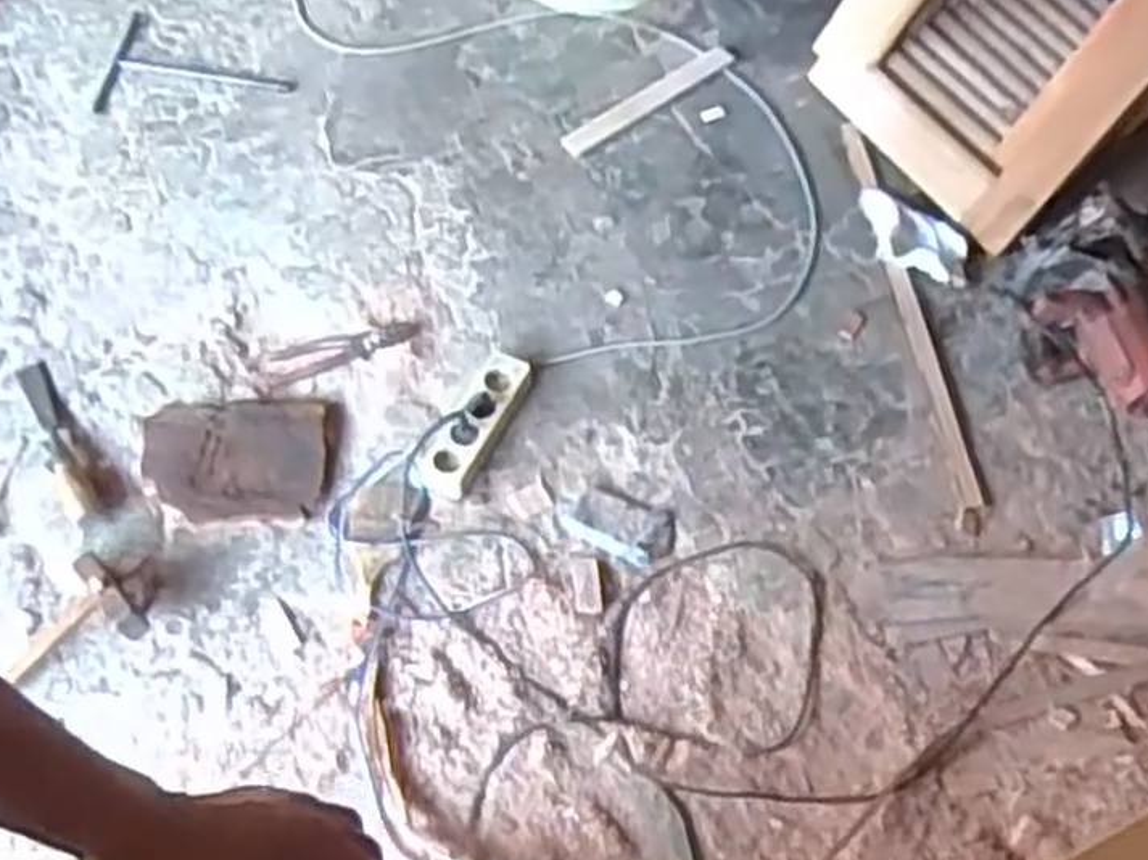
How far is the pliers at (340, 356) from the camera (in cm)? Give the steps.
Opposite edges: (260, 374), (422, 326)
Real size across the line of sight ≈ 22.7 cm
Apparent size = √((422 − 260)² + (374 − 326)²) = 169 px
Focal length ≈ 1220 px
Depth = focal length × real size / apparent size = 1220 × 22.7 / 169 = 163.9 cm
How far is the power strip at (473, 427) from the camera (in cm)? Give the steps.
Opposite edges: (516, 356), (428, 496)
Real size across the line of sight ≈ 20.8 cm
Apparent size = √((516 − 428)² + (496 − 356)²) = 165 px
Depth = focal length × real size / apparent size = 1220 × 20.8 / 165 = 153.8 cm
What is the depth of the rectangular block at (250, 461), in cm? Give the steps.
Opposite edges: (140, 462), (335, 455)
Real size across the line of sight ≈ 24.5 cm
Apparent size = √((335 − 140)² + (462 − 455)²) = 195 px
Depth = focal length × real size / apparent size = 1220 × 24.5 / 195 = 153.3 cm
